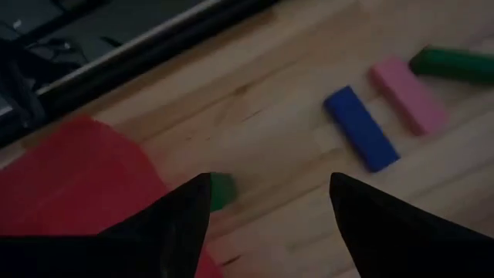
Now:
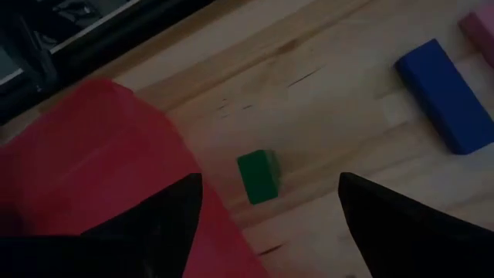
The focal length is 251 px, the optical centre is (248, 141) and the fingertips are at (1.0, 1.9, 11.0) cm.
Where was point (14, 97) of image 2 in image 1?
[0, 132]
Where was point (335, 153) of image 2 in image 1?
[281, 175]
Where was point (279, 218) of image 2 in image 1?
[237, 233]
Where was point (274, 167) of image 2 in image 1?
[230, 188]
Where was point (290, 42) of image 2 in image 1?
[244, 85]
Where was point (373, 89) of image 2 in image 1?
[308, 123]
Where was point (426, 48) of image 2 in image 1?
[343, 92]
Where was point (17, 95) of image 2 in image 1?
[3, 130]
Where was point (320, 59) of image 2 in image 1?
[268, 99]
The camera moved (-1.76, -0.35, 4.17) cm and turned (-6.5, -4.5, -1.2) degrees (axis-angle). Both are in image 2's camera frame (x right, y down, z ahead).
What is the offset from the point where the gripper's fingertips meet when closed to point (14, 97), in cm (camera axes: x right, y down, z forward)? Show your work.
In image 1: (0, 132)
Lens distortion: small
Without the rotation = (0, 132) rotated by (6.5, 4.5, 1.2) degrees = (34, 100)
Shift in x = 34 - 14 = 20 px
Pixels from centre = 34 - 248 = -214 px
Depth = (focal length × move right - pixels from centre × move ahead) / shift = (251 × (-1.76) - (-214) × 4.17) / 20 = (-441.76 - (-892.38)) / 20 = 450.62 / 20 = 22.5 cm
Right of the camera ≈ -21.3 cm
Down from the camera ≈ -4.0 cm
Offset = (right, down, depth) - fingertips = (-21.3, -4.0, 22.5) - (1.0, 1.9, 11.0) = (-22.3, -5.9, 11.5) cm
Is that point where the fingertips would close? no
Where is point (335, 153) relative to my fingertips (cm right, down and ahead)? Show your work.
In image 1: (281, 175)
Lens distortion: small
Without the rotation = (281, 175) rotated by (6.5, 4.5, 1.2) degrees = (301, 147)
Shift in x = 301 - 335 = -34 px
Pixels from centre = 301 - 248 = 53 px
Depth = (focal length × move right - pixels from centre × move ahead) / shift = (251 × (-1.76) - 53 × 4.17) / (-34) = (-441.76 - 221.01) / (-34) = -662.77 / (-34) = 19.5 cm
Right of the camera = (x - centre x) × depth / focal length = (335 - 248) × 19.5 / 251 = 6.8 cm
Down from the camera = (y - centre y) × depth / focal length = (153 - 141) × 19.5 / 251 = 0.9 cm
Offset = (right, down, depth) - fingertips = (6.8, 0.9, 19.5) - (1.0, 1.9, 11.0) = (5.8, -1.0, 8.5) cm
Is that point where the fingertips would close? no
